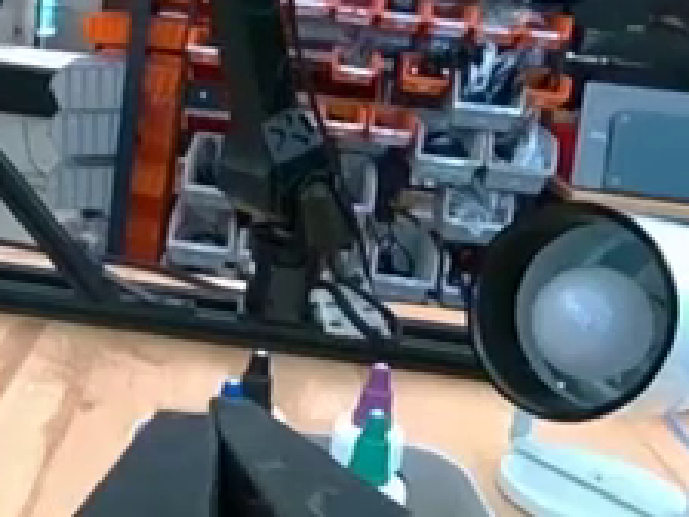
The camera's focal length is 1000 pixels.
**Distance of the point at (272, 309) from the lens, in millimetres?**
That's 773 millimetres.

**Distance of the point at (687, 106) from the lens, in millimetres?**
That's 2382 millimetres.

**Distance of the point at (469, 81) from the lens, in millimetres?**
That's 2352 millimetres.

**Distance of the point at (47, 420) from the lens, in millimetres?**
That's 579 millimetres.

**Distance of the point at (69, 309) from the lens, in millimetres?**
That's 750 millimetres.

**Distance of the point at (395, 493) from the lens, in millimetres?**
That's 357 millimetres.

